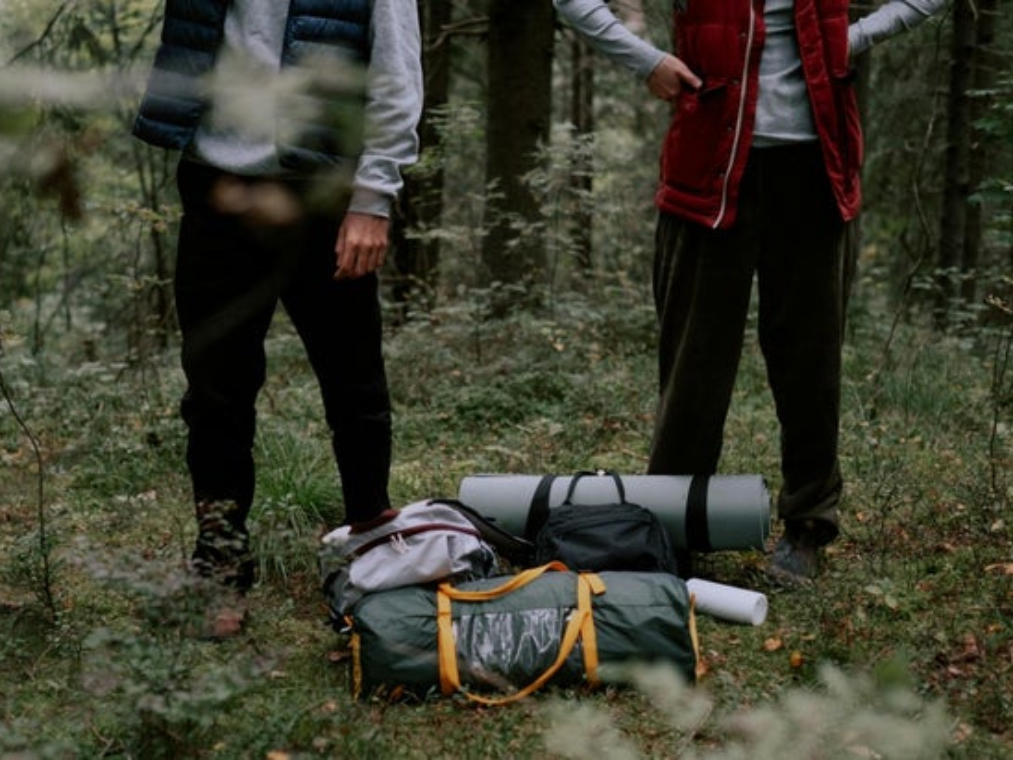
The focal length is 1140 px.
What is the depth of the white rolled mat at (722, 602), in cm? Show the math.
Endpoints: (688, 592), (768, 610)
Actual span ~ 23.4 cm
Apparent span = sqrt((768 - 688)**2 + (610 - 592)**2) = 82 px
Distance from the camera = focal length * actual span / apparent span = 1140 * 23.4 / 82 = 325.3 cm
